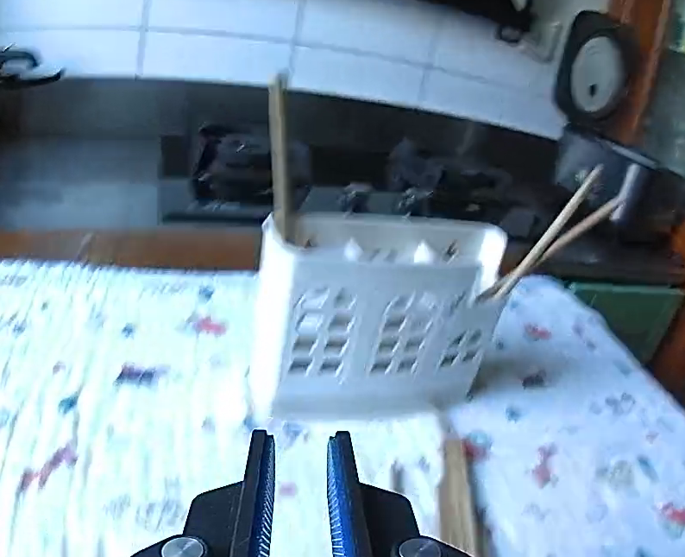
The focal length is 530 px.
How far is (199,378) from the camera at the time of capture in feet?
1.363

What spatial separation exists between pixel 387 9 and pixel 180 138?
0.550 metres

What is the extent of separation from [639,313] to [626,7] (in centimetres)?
85.6

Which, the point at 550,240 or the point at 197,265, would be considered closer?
the point at 550,240

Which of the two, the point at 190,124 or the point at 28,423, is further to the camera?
the point at 190,124

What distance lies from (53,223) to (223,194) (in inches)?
10.76

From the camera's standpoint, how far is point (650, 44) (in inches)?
45.48

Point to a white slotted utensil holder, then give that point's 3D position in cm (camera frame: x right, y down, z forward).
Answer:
[373, 322], at (2.2, 3.0, 36.9)

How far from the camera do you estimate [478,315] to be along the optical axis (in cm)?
40.5

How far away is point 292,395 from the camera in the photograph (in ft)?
1.269

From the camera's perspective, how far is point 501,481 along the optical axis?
0.376m

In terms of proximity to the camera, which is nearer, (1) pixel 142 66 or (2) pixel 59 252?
(2) pixel 59 252

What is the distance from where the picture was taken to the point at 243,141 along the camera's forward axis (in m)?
0.946

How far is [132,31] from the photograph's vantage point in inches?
38.11

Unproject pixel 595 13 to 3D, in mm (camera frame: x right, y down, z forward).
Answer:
(611, -636, 1054)

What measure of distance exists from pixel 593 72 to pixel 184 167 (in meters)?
0.994

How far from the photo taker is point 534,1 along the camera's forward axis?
118.1cm

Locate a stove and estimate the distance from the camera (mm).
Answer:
[339,171], 1054 mm

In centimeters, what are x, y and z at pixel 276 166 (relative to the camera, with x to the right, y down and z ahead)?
(-3.9, -6.7, 31.1)
